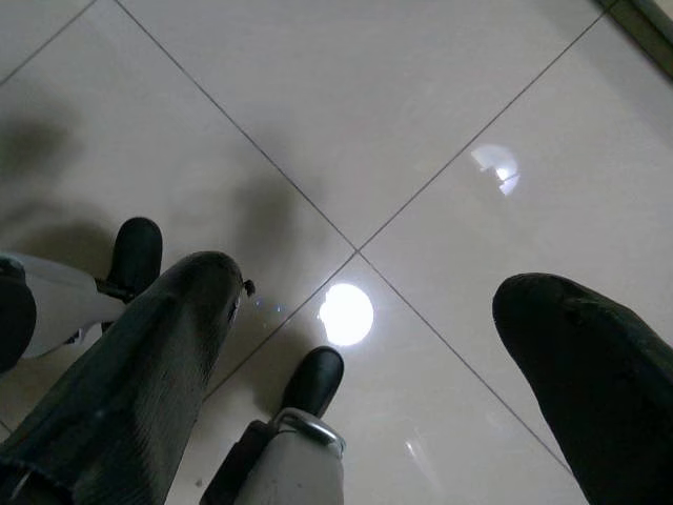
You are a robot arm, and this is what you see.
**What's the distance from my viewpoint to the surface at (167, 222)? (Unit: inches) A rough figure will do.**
Roughly 26 inches from the viewpoint.

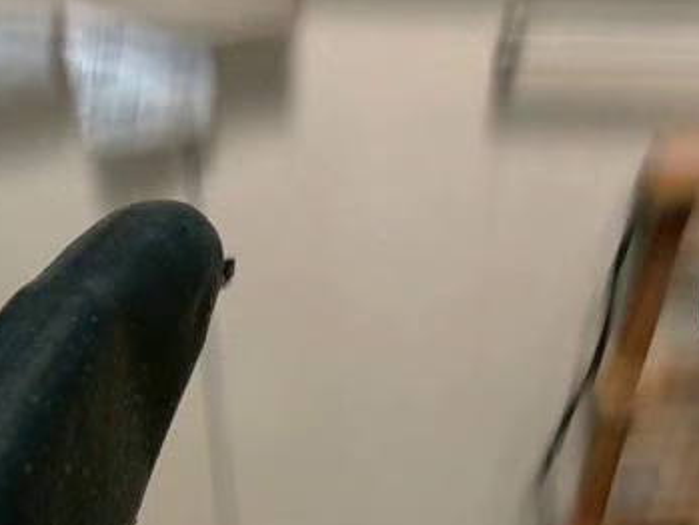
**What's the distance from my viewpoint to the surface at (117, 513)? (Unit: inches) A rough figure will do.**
Roughly 3 inches from the viewpoint.

